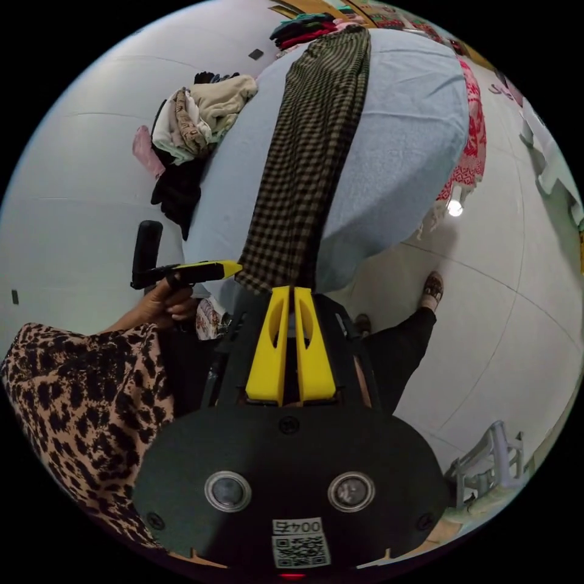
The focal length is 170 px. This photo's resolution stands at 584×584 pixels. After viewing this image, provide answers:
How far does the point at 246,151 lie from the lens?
0.444 metres

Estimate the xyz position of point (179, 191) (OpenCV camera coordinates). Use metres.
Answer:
(-0.605, -0.572, 0.688)

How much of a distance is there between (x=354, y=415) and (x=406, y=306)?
112.3cm

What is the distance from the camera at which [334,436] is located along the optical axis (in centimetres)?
4.2

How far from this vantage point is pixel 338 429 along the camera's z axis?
4.3cm

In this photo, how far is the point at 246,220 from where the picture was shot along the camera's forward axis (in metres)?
0.405

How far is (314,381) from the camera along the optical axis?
0.064 meters

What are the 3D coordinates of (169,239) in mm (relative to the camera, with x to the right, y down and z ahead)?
(-1017, -486, 1149)

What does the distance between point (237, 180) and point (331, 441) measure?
0.632m

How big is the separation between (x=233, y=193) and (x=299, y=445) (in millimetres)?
606

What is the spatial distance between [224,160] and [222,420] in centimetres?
87.7

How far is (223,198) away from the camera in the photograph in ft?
1.718

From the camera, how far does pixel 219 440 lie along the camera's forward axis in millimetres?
40

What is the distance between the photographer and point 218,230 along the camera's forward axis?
527mm

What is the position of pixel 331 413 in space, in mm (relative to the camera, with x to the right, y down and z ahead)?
(13, 38, 48)

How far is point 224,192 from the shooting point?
0.521 metres

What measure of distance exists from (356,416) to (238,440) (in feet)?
0.128

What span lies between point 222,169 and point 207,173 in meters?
0.257
